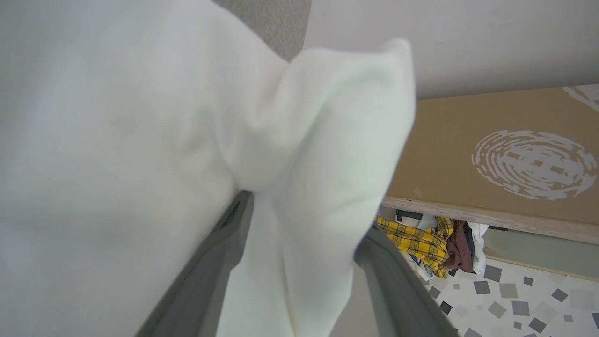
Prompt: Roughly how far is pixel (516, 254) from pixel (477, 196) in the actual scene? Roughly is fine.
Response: The distance is about 1.20 meters.

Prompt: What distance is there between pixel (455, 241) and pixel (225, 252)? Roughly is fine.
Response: Around 1.04 meters.

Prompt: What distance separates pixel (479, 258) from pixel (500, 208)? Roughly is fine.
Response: Estimated: 0.60 meters.

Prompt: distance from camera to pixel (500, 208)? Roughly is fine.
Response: 0.42 meters from the camera.

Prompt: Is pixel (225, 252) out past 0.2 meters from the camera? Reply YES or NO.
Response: NO.

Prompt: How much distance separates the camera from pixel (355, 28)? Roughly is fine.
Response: That's 0.45 meters.

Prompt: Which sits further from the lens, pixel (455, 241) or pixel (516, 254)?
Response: Pixel (516, 254) is further away.

